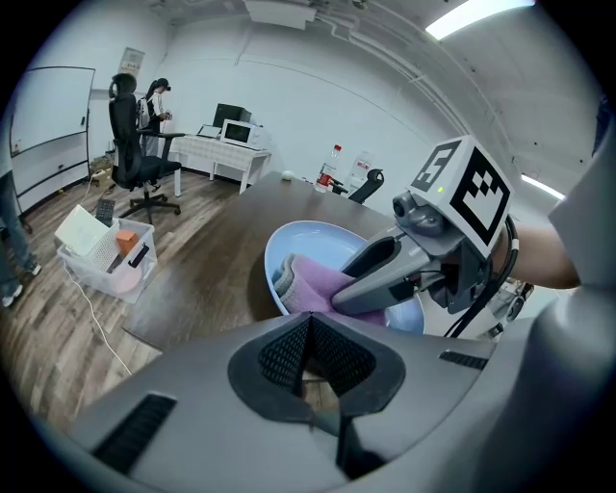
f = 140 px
**Question:** How much greater is the camera distance to the point at <187, 210> than to the light blue plate at <327, 245>? Measure in mm.
**Answer:** approximately 1120 millimetres

**Question:** Which of the purple cloth at <317, 286> and the point at <332, 366> is at the front, depth-wise?
**Answer:** the point at <332, 366>

**Question:** How far is the point at <370, 310> from me, looking through this camera? Measure in mm.
**Answer:** approximately 124 millimetres

**Question:** does the point at <361, 196> exceed 770 millimetres in distance from the camera
Write 1 for yes and 0 for no.
**Answer:** 1

**Question:** I want to know how far the point at <436, 173> is from the camera. Measure in mm.
**Answer:** approximately 85 millimetres

**Question:** What's the depth to the point at <192, 329>? Measure in mm.
**Answer:** approximately 96 millimetres

**Question:** Tell me the distance from the viewpoint to the point at <427, 220>. Measure in mm.
**Answer:** approximately 98 millimetres

